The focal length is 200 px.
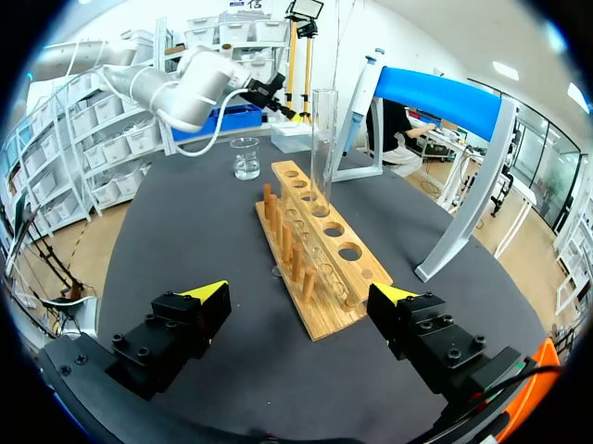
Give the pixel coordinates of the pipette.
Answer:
(358, 92)

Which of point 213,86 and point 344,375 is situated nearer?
point 344,375

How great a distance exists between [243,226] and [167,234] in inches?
5.61

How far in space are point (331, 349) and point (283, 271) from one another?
0.111 meters

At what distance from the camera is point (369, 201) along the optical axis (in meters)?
0.378

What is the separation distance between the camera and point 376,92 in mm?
285

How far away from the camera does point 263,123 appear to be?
1722mm

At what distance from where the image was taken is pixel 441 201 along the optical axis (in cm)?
152.5

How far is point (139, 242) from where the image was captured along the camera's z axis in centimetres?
26.2

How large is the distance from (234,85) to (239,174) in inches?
9.06

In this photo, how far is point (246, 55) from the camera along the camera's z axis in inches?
47.56

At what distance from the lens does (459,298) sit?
0.199m

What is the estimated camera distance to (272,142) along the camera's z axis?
2.004ft

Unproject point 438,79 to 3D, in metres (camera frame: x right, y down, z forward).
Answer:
(0.201, -0.199, 0.176)

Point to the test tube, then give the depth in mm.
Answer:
[322,138], 149 mm

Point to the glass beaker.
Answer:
(246, 157)

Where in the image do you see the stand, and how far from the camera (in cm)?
(436,97), 18.8 cm

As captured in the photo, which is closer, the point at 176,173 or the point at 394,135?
the point at 176,173

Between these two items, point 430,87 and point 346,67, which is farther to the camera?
point 346,67

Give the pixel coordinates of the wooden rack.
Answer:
[314, 246]

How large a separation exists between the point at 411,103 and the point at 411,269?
0.835ft

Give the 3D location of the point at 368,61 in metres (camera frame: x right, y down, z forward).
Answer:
(0.121, -0.274, 0.250)
